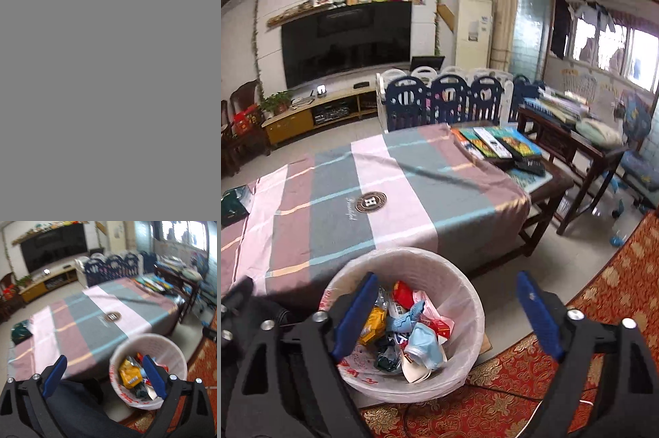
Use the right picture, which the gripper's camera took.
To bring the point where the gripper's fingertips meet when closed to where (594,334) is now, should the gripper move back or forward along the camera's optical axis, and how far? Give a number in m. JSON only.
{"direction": "back", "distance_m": 0.070}

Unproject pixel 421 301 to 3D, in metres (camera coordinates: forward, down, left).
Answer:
(0.371, 0.156, 0.037)

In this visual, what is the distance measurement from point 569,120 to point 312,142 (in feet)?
7.586

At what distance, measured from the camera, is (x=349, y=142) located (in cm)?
179.8

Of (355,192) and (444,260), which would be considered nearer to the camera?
(444,260)

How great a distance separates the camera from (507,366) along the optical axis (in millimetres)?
313

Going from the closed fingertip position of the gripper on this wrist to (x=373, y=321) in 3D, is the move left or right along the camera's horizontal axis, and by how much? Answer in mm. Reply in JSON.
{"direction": "left", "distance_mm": 129}

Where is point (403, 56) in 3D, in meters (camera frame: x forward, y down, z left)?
(2.078, -2.115, 0.517)

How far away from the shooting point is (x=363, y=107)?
2.089 metres

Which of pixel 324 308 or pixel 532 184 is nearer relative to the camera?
pixel 324 308

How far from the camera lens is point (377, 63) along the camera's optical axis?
2.014 m

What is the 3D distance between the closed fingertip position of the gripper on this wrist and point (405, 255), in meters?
0.270

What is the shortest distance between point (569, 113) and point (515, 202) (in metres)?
0.628

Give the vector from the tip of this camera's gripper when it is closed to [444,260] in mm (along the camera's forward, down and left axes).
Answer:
(243, 39, 0)

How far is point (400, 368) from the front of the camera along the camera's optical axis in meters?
0.318

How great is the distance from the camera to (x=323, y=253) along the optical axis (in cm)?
38.5

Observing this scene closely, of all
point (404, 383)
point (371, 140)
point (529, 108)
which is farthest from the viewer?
point (529, 108)

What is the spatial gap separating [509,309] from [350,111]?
8.132 ft

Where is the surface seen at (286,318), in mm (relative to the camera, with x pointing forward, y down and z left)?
(291, 195, 306)

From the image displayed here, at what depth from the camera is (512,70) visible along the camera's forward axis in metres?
2.295

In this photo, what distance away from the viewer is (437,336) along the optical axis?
0.330m

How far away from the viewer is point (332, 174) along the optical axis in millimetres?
582

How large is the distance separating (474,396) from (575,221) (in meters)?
1.178

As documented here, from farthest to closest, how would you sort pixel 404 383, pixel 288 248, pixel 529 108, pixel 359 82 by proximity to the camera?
pixel 359 82 → pixel 529 108 → pixel 288 248 → pixel 404 383

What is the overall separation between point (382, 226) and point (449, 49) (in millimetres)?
3035

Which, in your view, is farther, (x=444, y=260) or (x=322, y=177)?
(x=322, y=177)

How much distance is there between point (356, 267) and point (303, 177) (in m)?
0.435
